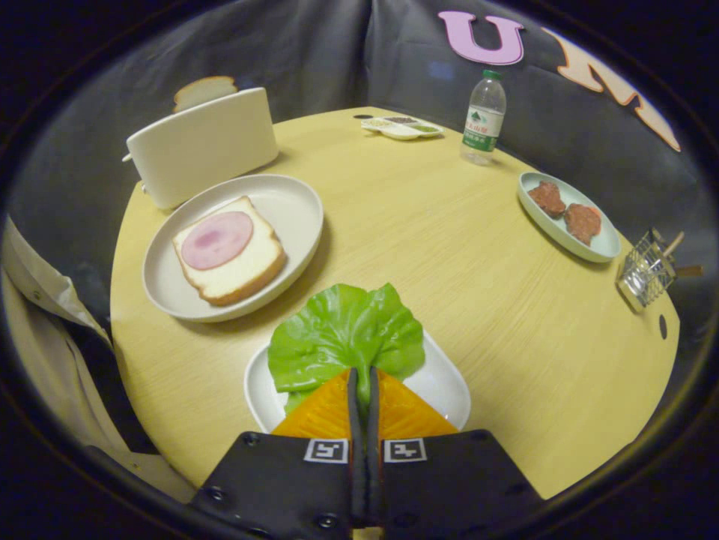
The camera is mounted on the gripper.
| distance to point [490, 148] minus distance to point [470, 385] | 0.175 meters. |
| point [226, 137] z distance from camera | 0.266 meters. |
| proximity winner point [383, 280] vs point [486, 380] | Point [486, 380]. |
